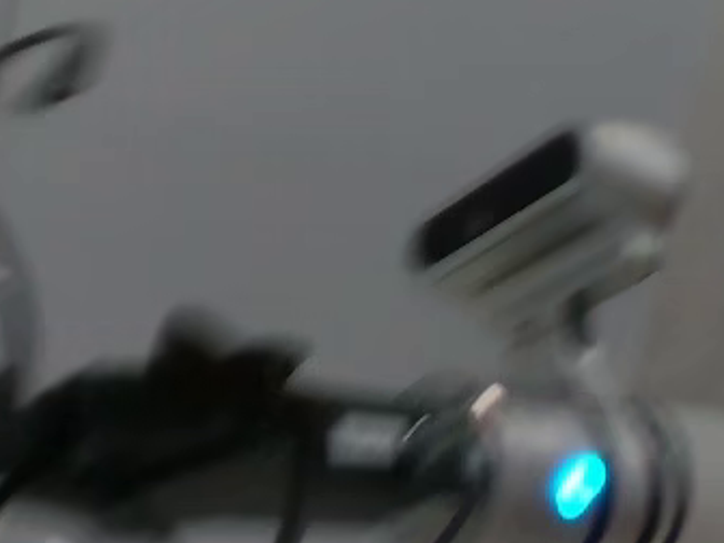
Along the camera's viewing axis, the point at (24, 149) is 702 mm out.
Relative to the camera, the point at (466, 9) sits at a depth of 672 mm.
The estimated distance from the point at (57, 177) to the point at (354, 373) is 189 mm.
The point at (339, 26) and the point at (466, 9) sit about 66 mm from each other.
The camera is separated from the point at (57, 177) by 701 mm.
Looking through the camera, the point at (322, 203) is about 684 mm away.
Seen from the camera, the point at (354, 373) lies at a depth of 684 mm.
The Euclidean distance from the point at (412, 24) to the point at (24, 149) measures 216 mm.
